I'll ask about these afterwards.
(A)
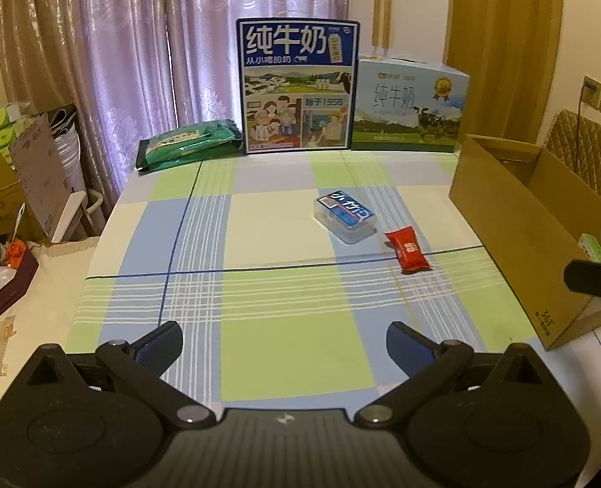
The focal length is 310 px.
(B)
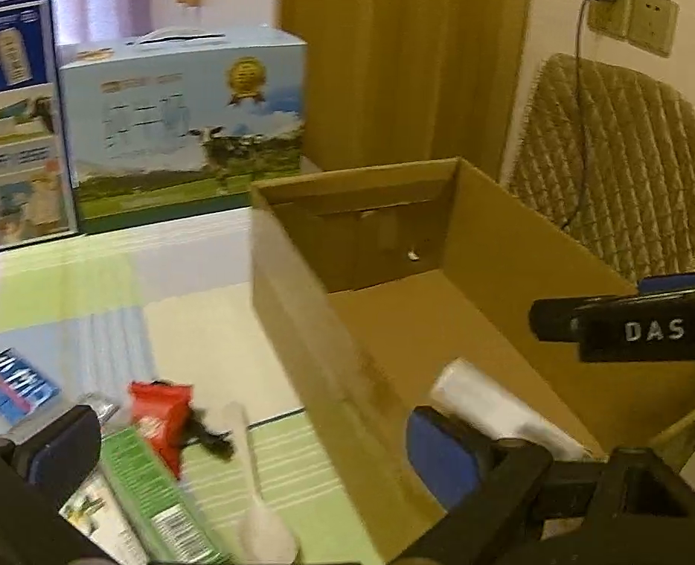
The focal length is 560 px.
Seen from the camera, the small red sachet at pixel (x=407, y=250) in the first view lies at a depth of 15.6 inches.
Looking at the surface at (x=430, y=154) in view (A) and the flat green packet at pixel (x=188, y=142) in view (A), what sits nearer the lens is the flat green packet at pixel (x=188, y=142) in view (A).
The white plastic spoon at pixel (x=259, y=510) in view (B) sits 13.2 inches from the camera.
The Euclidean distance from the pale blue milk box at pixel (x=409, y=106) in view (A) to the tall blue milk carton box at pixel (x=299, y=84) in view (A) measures 9.4 inches.
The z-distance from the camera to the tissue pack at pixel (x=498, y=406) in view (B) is 13.9 inches.
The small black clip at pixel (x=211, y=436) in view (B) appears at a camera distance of 14.8 inches.
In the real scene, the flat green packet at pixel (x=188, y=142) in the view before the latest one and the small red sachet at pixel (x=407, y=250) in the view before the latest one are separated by 17.6 inches, point to point.
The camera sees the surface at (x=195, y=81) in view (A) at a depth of 49.9 inches.
